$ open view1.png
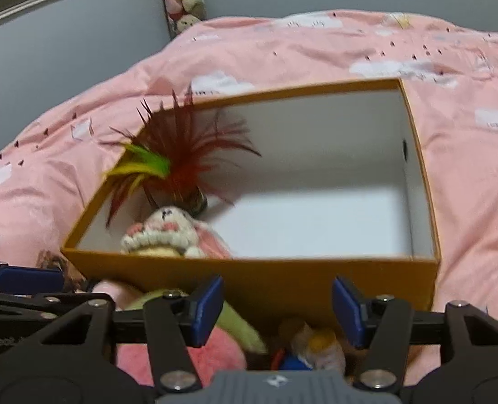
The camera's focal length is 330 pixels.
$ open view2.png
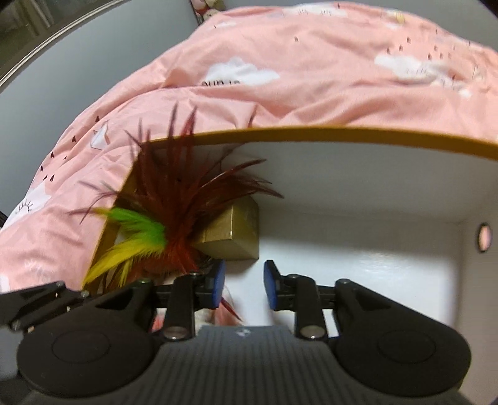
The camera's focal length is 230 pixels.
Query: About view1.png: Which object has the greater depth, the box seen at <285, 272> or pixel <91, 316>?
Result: box seen at <285, 272>
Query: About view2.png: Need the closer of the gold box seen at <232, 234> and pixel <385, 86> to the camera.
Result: gold box seen at <232, 234>
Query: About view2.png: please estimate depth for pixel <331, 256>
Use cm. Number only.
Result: 20.3
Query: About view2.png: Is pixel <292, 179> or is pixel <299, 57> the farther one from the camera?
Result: pixel <299, 57>
